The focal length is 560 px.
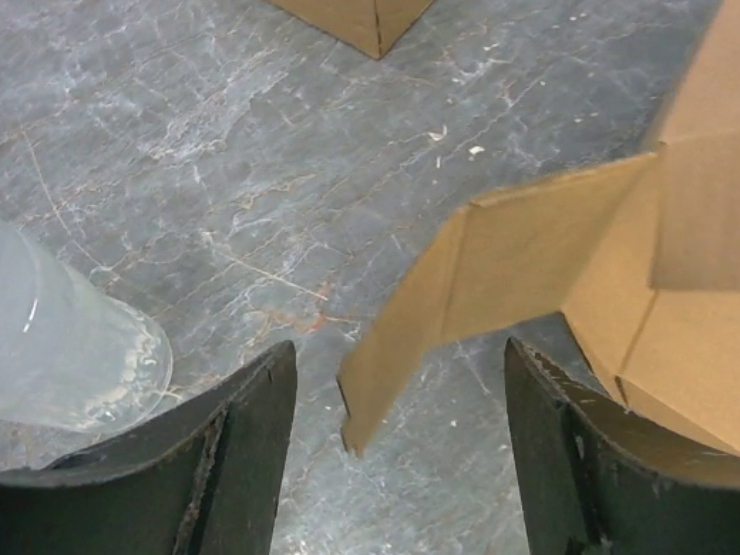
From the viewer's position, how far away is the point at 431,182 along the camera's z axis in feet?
1.044

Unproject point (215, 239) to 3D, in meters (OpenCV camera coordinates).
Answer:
(-0.086, -0.021, 0.319)

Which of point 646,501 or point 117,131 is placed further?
point 117,131

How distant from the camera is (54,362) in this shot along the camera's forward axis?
8.16 inches

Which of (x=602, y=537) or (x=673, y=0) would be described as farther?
(x=673, y=0)

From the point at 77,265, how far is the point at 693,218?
30.8cm

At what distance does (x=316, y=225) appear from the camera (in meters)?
0.316

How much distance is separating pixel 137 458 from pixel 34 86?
37.5cm

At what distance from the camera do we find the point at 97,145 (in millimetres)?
349

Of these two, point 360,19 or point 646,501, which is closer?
point 646,501

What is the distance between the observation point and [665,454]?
0.238 feet

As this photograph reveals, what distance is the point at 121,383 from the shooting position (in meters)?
0.255

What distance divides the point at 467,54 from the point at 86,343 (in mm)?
268

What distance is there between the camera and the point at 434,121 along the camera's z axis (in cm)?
33.2

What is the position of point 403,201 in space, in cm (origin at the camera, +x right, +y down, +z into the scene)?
(1.9, -4.3, 31.6)

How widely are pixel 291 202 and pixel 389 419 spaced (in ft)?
0.438

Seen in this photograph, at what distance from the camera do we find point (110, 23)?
0.382 meters

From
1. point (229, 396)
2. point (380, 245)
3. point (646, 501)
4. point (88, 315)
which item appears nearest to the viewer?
point (646, 501)

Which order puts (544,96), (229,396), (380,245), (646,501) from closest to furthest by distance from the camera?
1. (646,501)
2. (229,396)
3. (380,245)
4. (544,96)

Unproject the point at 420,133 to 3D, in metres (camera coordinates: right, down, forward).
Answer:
(0.030, -0.085, 0.330)

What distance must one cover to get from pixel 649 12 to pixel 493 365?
254mm

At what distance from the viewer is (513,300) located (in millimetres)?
185

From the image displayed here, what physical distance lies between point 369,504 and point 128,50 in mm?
319
